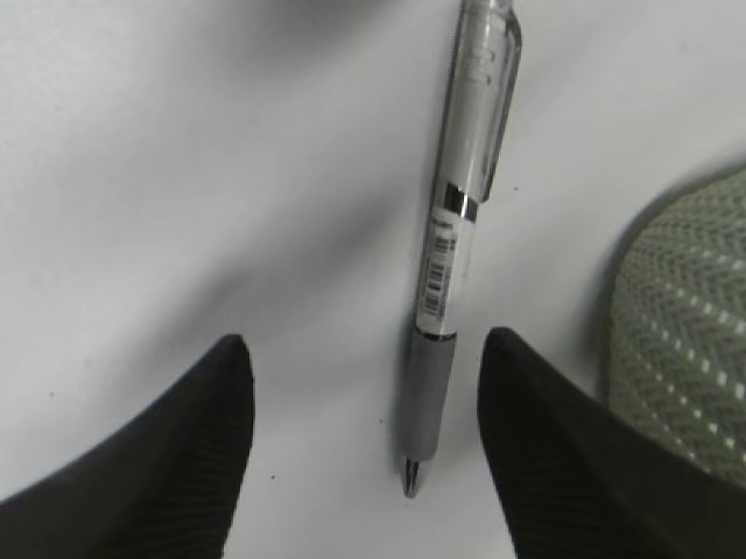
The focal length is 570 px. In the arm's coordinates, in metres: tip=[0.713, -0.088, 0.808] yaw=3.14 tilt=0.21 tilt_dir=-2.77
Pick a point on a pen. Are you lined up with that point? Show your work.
Pen: at (461, 234)
Going straight down, the gripper lands at: (345, 319)
Gap right in the picture: about 0.029 m
Gap up in the picture: about 0.022 m
Picture right, in the arm's axes = (cos(yaw), sin(yaw)) = (cos(3.14), sin(3.14)) = (-1.000, 0.002)
Picture up, in the arm's axes = (-sin(yaw), cos(yaw)) = (-0.002, -1.000)
Move = gap right * picture right + gap up * picture up = 0.029 * (-1.000, 0.002) + 0.022 * (-0.002, -1.000) = (-0.029, -0.022) m
Target = tip + move = (0.713, -0.088) + (-0.029, -0.022) = (0.684, -0.110) m
Distance to move = sqrt((-0.029)^2 + (-0.022)^2) = 0.036 m
Lined up (within 0.02 m)? 0.036 >= 0.02, so no
